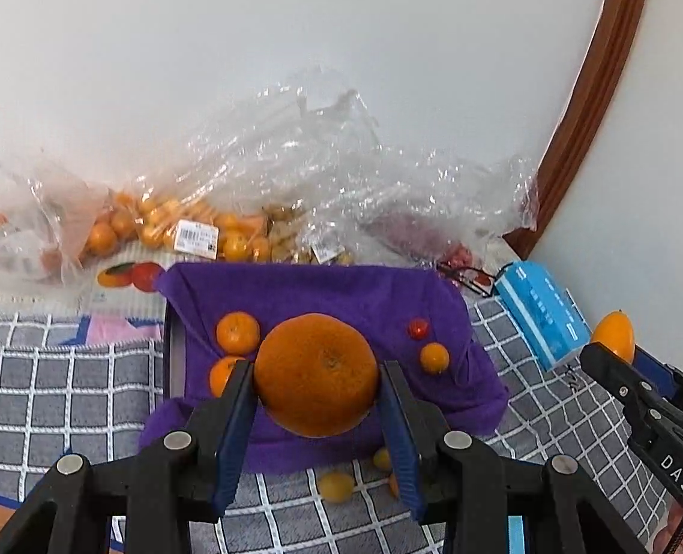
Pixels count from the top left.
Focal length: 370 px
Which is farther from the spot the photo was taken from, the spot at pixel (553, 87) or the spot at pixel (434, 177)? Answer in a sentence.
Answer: From the camera's viewpoint, the farther of the spot at pixel (553, 87) and the spot at pixel (434, 177) is the spot at pixel (553, 87).
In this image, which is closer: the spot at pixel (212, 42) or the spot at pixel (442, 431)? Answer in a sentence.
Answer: For the spot at pixel (212, 42) versus the spot at pixel (442, 431), closer to the camera is the spot at pixel (442, 431).
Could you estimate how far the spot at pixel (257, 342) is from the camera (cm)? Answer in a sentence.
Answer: The scene depth at the spot at pixel (257, 342) is 33.5 cm.
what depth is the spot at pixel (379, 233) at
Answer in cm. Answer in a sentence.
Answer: Along the camera's viewing axis, the spot at pixel (379, 233) is 45.4 cm out.
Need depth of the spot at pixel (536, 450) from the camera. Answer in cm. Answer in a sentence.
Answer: From the viewpoint of this photo, the spot at pixel (536, 450) is 33.6 cm away.
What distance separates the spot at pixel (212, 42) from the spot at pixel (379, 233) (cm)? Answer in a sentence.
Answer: The vector from the spot at pixel (212, 42) to the spot at pixel (379, 233) has a length of 31.2 cm.
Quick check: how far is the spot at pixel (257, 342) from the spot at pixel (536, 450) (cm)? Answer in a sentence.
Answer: Between the spot at pixel (257, 342) and the spot at pixel (536, 450), the distance is 32.4 cm.
